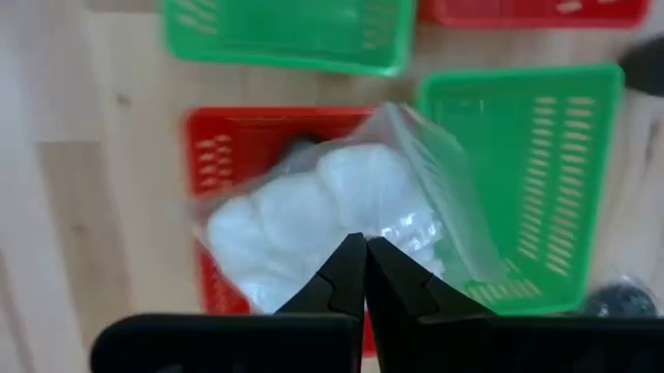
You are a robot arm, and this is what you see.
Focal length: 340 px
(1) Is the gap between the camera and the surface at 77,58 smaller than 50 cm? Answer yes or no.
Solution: yes
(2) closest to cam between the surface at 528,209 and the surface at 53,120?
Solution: the surface at 53,120
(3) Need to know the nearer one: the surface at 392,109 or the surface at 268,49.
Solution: the surface at 392,109
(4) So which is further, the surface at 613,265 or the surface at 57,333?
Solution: the surface at 613,265
